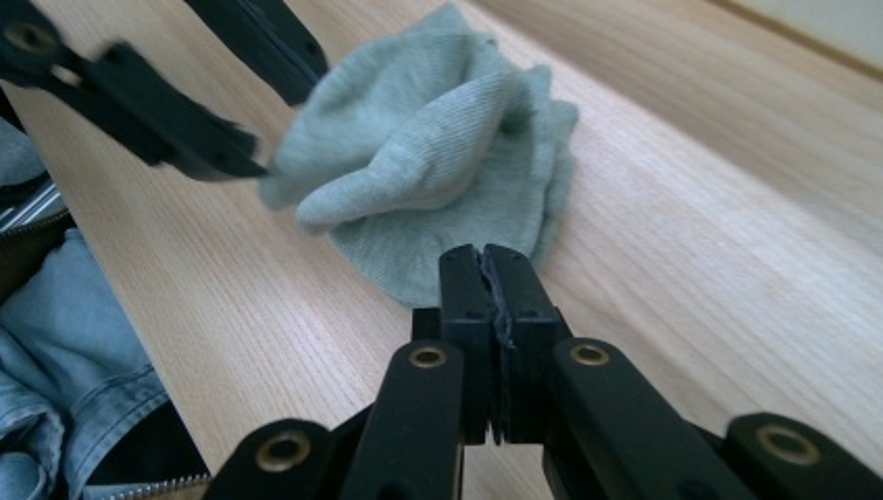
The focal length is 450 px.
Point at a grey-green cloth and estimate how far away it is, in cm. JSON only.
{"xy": [421, 165], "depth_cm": 9.8}
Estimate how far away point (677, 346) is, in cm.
11.8
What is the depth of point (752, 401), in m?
0.110
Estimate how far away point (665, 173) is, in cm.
13.3
